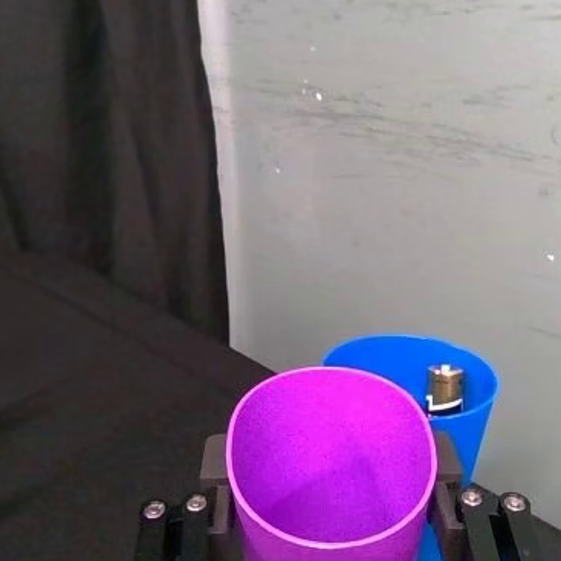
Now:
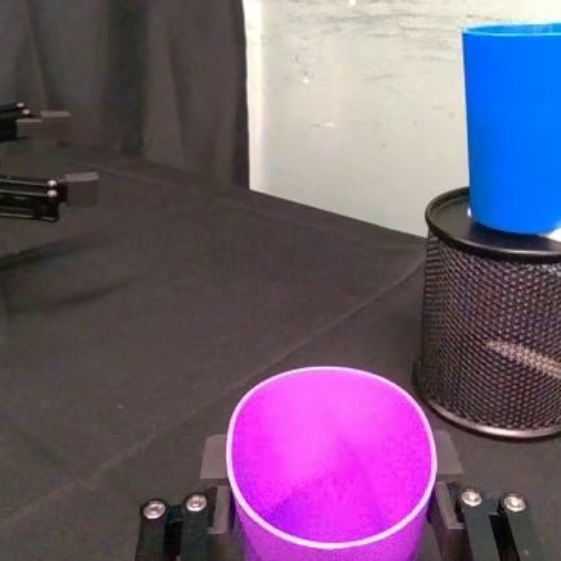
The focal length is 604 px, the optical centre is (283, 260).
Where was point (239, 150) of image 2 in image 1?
[212, 238]
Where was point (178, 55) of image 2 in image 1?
[143, 148]
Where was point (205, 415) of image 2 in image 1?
out of view
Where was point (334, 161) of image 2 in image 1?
[308, 253]
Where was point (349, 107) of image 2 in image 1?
[320, 202]
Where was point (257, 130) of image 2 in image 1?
[233, 214]
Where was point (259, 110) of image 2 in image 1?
[234, 194]
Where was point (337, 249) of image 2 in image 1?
hidden
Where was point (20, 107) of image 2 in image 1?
out of view
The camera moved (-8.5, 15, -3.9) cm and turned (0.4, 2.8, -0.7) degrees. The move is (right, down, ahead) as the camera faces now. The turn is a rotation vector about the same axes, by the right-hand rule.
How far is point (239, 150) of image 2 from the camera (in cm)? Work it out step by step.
In image 1: (212, 238)
Lens distortion: small
Without the rotation = (212, 238) rotated by (-0.4, -2.8, 0.7) degrees = (182, 241)
Parallax in y = 241 - 150 = 91 px
Pixels from centre = 241 - 260 = -19 px
Depth = (focal length * move down - pixels from centre * move ahead) / parallax = (604 * 15 - (-19) * (-3.9)) / 91 = (9060 - 74.1) / 91 = 8985.9 / 91 = 98.7 cm
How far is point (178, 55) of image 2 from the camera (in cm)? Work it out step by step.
In image 1: (143, 148)
Lens distortion: small
Without the rotation = (143, 148) rotated by (-0.4, -2.8, 0.7) degrees = (113, 149)
Parallax in y = 149 - 55 = 94 px
Pixels from centre = 149 - 260 = -111 px
Depth = (focal length * move down - pixels from centre * move ahead) / parallax = (604 * 15 - (-111) * (-3.9)) / 94 = (9060 - 432.9) / 94 = 8627.1 / 94 = 91.8 cm
